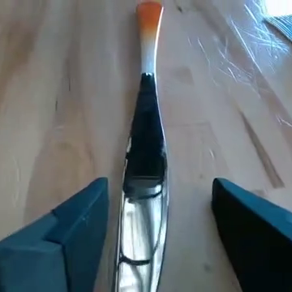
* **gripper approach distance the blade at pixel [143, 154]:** 12 mm
